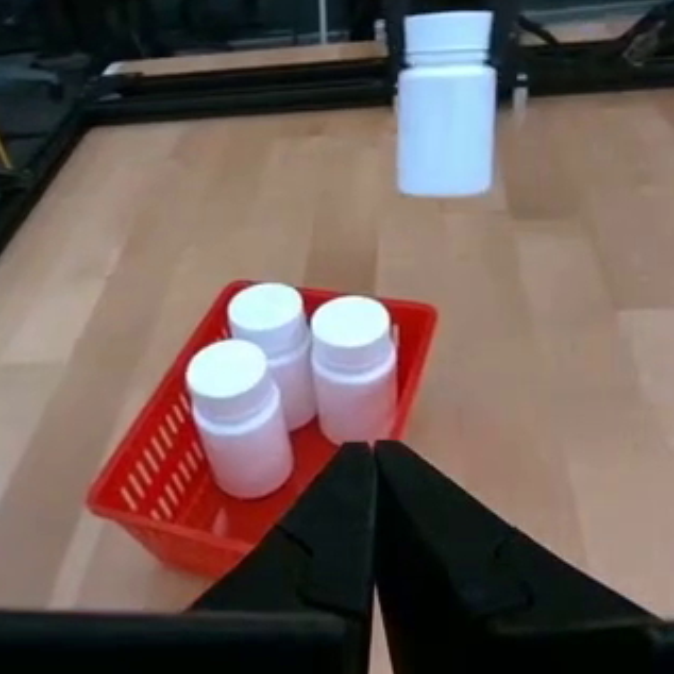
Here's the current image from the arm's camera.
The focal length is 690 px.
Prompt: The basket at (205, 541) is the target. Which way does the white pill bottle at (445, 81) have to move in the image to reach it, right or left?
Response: left

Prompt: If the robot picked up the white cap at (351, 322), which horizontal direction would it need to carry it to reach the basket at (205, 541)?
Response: left

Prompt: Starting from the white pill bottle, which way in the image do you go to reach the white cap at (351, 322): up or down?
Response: down

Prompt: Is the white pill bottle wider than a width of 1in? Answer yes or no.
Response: yes

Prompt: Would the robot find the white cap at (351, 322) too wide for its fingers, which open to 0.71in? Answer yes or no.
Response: yes

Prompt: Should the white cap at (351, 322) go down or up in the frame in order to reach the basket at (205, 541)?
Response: down

